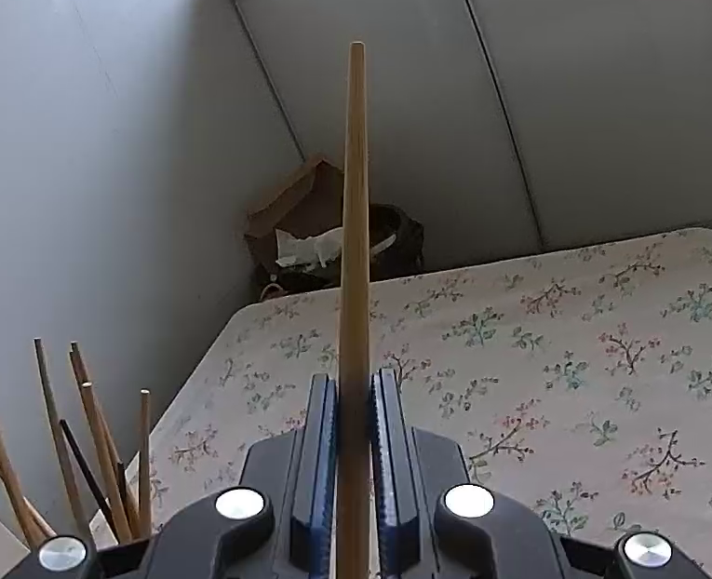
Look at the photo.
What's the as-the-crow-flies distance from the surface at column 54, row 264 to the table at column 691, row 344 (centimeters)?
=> 65.3 cm.
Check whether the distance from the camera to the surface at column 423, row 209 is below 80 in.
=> Yep.
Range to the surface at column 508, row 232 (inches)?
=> 39.8 in.
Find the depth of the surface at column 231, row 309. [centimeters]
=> 87.1 cm.
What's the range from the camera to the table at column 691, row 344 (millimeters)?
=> 390 mm.
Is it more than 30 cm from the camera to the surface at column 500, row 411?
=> Yep.
